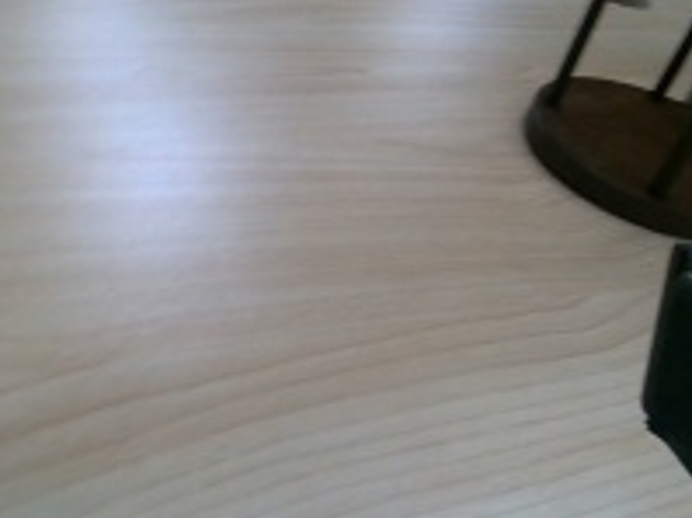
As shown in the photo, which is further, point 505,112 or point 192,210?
point 505,112

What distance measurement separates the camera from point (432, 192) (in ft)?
0.96

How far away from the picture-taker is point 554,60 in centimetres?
42.3

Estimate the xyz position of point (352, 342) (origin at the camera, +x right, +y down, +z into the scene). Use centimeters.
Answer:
(0.1, 2.4, 22.1)

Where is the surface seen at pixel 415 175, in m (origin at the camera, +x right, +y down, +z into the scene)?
(0.026, -0.032, 0.299)

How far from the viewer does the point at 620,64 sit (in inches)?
17.42

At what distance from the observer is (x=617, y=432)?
223 mm

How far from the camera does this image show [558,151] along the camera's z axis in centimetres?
32.4

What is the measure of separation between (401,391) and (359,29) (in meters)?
0.24

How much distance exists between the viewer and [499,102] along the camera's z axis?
367 millimetres

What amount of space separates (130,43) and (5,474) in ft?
0.71

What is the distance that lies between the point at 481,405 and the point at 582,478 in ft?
0.10

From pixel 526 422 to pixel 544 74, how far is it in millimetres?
241

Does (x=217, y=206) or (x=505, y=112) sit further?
(x=505, y=112)

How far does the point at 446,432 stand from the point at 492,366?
0.03 meters

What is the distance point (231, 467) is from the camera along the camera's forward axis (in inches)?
7.01

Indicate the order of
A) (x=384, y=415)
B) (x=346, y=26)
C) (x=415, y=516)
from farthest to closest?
(x=346, y=26) → (x=384, y=415) → (x=415, y=516)

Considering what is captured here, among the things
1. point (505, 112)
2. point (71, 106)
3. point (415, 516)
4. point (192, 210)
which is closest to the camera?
point (415, 516)

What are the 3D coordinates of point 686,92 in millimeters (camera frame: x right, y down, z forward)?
(179, -89, 431)

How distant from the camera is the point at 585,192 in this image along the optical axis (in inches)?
12.45

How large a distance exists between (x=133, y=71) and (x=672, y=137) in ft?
0.77

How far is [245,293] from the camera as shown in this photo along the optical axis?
0.736 feet

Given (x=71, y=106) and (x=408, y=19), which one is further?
(x=408, y=19)
